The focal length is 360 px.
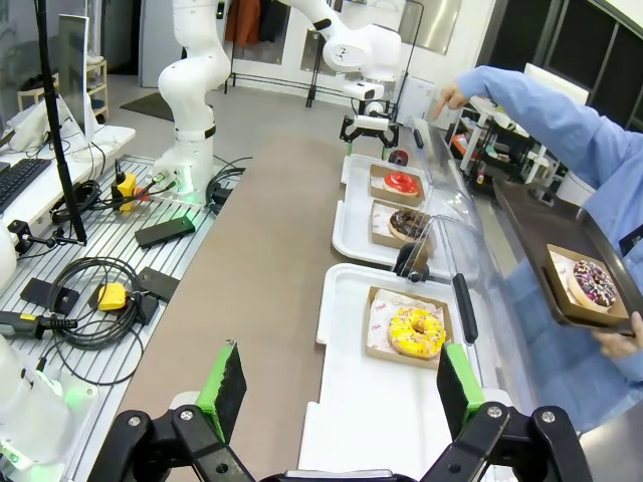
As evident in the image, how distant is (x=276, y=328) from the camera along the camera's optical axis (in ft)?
1.799

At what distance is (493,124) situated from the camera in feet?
9.087

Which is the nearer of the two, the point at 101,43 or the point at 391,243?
the point at 391,243

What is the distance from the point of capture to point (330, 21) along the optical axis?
77.1 centimetres

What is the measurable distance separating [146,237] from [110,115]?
10.683ft

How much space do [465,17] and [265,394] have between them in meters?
4.296

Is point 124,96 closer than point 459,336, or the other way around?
point 459,336

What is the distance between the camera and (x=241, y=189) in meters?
0.834

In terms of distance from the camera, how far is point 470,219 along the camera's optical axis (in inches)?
22.58

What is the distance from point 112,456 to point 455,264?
43.6 cm

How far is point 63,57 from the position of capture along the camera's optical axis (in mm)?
824

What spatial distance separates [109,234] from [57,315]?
29.4 centimetres

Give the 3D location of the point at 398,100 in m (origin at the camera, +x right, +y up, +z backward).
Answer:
(0.867, 1.710, -3.890)

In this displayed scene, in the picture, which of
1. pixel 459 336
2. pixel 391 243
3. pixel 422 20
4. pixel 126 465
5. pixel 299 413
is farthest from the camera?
pixel 422 20

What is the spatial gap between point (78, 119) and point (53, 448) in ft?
2.814

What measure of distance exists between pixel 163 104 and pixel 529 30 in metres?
4.265

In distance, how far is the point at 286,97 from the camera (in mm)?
4072

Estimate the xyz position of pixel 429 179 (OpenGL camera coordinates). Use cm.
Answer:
(19.3, 12.8, -63.3)

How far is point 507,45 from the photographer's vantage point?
10.950ft

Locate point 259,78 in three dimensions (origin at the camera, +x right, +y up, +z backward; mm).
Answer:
(-769, 2085, -4068)

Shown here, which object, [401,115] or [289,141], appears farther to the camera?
[401,115]

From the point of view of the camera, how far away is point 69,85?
32.71 inches

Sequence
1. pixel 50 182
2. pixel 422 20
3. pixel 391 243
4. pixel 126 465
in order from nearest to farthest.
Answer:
pixel 126 465 < pixel 391 243 < pixel 50 182 < pixel 422 20
